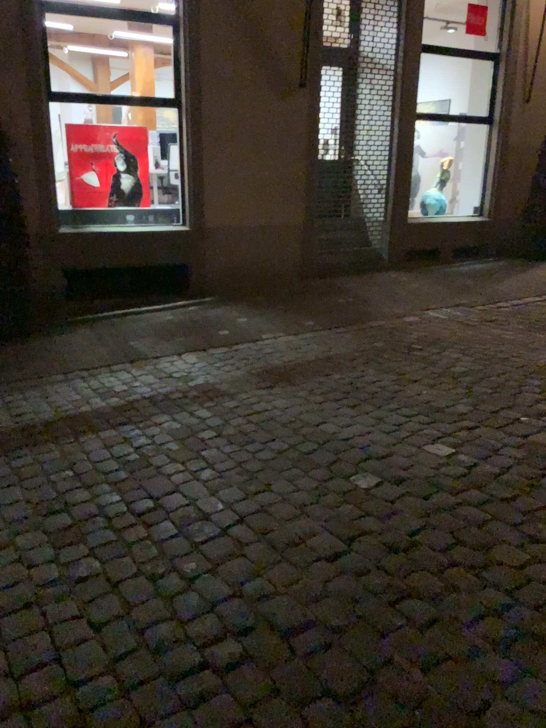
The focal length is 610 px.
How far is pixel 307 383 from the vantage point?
4.41 meters

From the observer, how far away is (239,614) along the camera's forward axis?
6.67ft

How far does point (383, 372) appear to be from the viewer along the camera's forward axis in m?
4.58

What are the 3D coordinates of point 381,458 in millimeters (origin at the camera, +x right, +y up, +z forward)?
(571, -533, 3166)

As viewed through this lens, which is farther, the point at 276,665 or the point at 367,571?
the point at 367,571

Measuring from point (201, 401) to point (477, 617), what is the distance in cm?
258

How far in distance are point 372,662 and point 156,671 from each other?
65 cm

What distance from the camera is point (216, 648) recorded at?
1889 mm

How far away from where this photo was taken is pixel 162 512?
274 centimetres

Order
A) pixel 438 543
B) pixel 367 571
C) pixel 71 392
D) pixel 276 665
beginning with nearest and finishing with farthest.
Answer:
pixel 276 665
pixel 367 571
pixel 438 543
pixel 71 392

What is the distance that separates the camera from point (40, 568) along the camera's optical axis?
2.38 metres

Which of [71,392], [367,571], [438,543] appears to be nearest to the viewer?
[367,571]

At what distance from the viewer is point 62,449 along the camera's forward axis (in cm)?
355

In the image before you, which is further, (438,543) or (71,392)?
(71,392)

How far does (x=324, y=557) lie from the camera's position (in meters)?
2.31

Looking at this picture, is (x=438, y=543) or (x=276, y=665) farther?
(x=438, y=543)

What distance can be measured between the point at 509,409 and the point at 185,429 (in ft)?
6.50

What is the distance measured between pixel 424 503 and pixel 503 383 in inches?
71.0

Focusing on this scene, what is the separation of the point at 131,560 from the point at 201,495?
0.56 metres

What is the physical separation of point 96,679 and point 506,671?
119cm

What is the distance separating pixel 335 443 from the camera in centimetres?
338

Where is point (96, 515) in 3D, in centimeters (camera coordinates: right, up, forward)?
(-80, -72, 276)

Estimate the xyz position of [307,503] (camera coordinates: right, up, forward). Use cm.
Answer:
(16, -67, 274)
